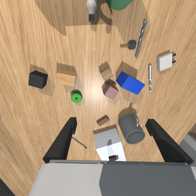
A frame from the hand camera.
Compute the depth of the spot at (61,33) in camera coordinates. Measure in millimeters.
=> 248 mm
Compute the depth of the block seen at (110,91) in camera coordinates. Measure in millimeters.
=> 305 mm
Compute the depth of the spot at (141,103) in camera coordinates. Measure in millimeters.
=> 390 mm
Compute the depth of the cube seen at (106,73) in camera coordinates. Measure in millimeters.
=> 282 mm
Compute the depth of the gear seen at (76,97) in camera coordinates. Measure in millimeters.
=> 323 mm
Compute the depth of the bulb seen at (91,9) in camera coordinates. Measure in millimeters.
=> 215 mm
